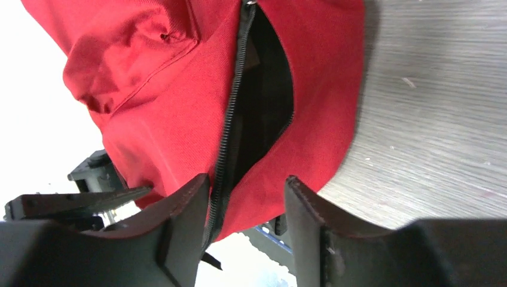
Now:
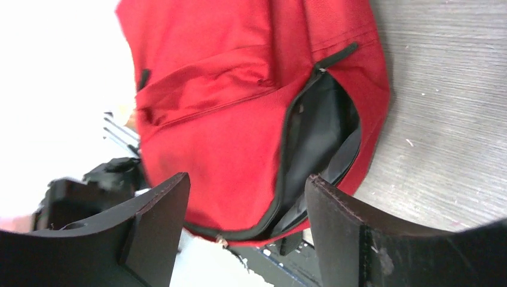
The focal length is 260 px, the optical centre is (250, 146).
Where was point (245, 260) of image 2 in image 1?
[246, 238]
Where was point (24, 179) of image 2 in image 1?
[39, 178]
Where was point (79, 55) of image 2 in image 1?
[46, 42]
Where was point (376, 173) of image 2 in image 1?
[367, 132]
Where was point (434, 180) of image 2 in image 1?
[451, 135]
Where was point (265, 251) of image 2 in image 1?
[263, 228]
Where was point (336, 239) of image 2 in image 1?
on the gripper
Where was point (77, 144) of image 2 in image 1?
[78, 136]
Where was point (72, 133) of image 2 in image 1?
[69, 125]
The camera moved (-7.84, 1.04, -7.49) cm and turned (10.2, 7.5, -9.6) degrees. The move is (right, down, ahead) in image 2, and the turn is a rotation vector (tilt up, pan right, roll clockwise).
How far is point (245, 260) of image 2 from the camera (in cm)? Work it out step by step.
In image 1: (246, 238)
Lens distortion: small
Corrected for the turn = (246, 238) rotated by (-10.2, -7.5, 9.6) degrees = (189, 291)
Parallax in x = 189 - 245 = -56 px
Pixels from centre = 189 - 250 = -61 px
Depth = (focal length * move right - pixels from centre * move ahead) / parallax = (260 * (-7.84) - (-61) * (-7.49)) / (-56) = (-2038.4 - 456.89) / (-56) = -2495.29 / (-56) = 44.6 cm
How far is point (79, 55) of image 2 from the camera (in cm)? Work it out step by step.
In image 1: (46, 42)
Lens distortion: small
Corrected for the turn = (46, 42) rotated by (-10.2, -7.5, 9.6) degrees = (20, 48)
Parallax in x = 20 - 79 = -59 px
Pixels from centre = 20 - 250 = -230 px
Depth = (focal length * move right - pixels from centre * move ahead) / parallax = (260 * (-7.84) - (-230) * (-7.49)) / (-59) = (-2038.4 - 1722.7) / (-59) = -3761.1 / (-59) = 63.7 cm
